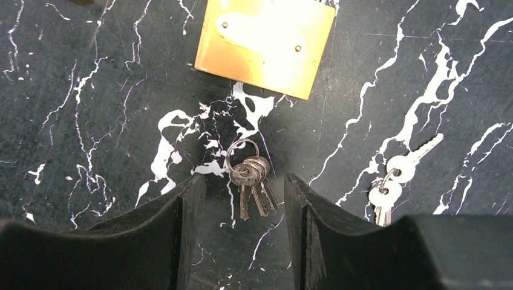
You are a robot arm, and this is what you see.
How far is the key at (248,178) displaced sideways from the gripper fingers? right: 0.2 cm
Approach-axis distance from fingertips to the key at (248,178), please. 1.3 cm
